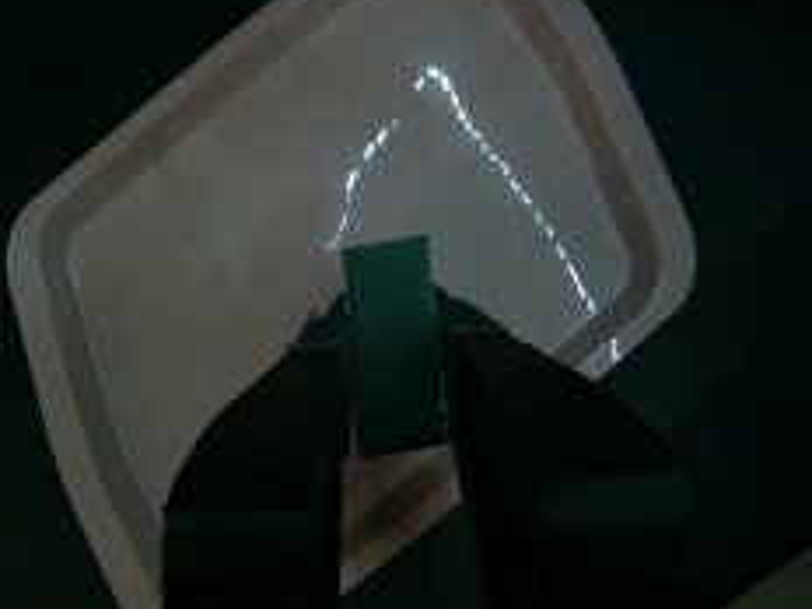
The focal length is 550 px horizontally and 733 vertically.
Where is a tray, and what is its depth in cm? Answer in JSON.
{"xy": [435, 78], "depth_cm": 20.5}
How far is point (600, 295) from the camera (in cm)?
18.9
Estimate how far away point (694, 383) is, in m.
0.184
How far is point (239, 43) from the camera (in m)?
0.202
